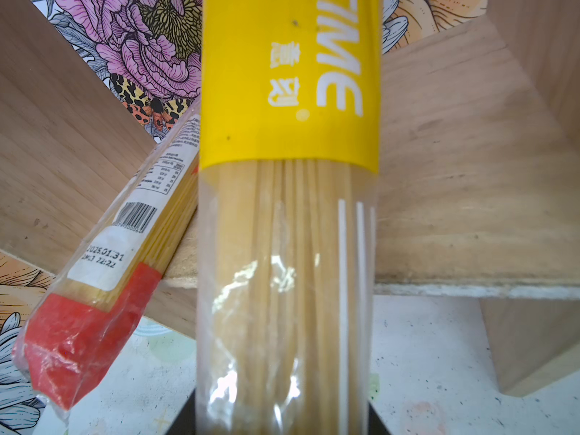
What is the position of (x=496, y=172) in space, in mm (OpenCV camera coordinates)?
(91, -18, 115)

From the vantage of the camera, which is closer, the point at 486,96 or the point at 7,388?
the point at 486,96

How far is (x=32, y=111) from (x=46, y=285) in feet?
1.682

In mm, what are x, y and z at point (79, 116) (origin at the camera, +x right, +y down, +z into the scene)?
(-235, -105, 264)

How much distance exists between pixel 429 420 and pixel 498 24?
303 millimetres

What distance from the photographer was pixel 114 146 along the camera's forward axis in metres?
0.294

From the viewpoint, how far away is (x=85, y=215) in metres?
0.256

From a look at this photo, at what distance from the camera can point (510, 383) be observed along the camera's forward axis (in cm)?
19.6

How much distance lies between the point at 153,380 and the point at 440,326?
1.378 feet

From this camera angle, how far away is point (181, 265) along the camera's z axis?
6.54 inches

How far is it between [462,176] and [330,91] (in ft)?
0.281

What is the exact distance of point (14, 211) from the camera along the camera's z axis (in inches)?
8.14

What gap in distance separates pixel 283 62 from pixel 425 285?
9.2cm

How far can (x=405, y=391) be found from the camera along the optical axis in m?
0.247

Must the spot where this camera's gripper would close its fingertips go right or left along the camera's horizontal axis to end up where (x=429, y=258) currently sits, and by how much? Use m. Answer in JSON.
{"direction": "right", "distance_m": 0.064}

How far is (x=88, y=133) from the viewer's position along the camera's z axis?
269 millimetres

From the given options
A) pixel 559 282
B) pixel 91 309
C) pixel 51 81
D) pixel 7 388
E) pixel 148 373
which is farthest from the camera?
pixel 7 388

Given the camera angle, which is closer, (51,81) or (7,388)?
(51,81)

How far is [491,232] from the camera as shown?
0.100 meters

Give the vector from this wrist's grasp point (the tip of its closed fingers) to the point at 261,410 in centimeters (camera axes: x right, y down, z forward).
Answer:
(0.0, -1.7, -4.1)

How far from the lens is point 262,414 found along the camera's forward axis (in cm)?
5.0

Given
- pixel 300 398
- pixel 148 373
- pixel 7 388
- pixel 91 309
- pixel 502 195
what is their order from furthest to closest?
pixel 7 388
pixel 148 373
pixel 91 309
pixel 502 195
pixel 300 398

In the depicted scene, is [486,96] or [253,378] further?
[486,96]

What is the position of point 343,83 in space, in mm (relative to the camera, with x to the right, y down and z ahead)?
(15, -36, 74)

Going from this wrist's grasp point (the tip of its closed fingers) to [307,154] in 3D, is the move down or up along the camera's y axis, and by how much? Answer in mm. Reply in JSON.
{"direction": "up", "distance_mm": 71}

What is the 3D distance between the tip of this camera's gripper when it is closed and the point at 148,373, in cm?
41.6

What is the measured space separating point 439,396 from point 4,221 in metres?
0.428
